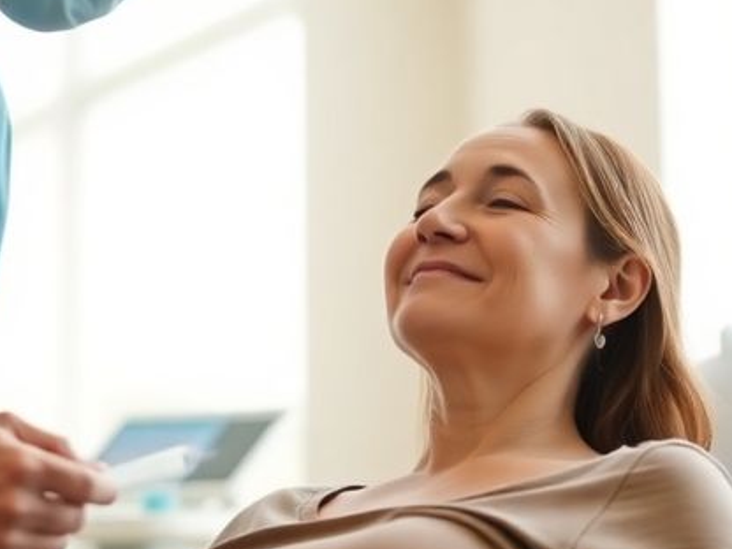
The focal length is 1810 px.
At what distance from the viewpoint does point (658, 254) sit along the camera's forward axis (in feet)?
5.97

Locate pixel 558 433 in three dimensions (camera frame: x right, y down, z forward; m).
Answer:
(0.19, 0.15, 1.75)

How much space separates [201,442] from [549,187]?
1.34 metres

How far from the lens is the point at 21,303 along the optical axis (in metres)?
3.26

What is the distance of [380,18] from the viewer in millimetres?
3593

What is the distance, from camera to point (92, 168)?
334 centimetres

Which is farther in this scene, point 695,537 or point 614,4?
point 614,4

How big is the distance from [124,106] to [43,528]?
8.10 feet

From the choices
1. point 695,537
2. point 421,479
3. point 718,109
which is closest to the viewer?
point 695,537

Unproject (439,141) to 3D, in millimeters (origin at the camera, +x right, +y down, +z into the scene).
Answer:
(147, -267, 3623)

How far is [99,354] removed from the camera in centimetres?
331

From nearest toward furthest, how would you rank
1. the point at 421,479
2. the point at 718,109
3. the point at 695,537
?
the point at 695,537 < the point at 421,479 < the point at 718,109

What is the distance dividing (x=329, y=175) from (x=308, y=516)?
71.4 inches

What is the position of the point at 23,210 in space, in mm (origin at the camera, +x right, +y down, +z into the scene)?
(-621, -117, 3278)

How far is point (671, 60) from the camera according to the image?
9.87ft

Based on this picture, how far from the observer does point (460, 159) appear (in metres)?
1.83

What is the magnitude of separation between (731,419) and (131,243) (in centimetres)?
161

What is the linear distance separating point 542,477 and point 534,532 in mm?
111

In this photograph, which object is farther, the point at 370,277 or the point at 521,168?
the point at 370,277

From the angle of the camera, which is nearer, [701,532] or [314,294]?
[701,532]

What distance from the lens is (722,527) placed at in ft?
4.62

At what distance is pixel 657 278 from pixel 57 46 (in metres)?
1.83

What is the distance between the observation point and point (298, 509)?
1.78 metres
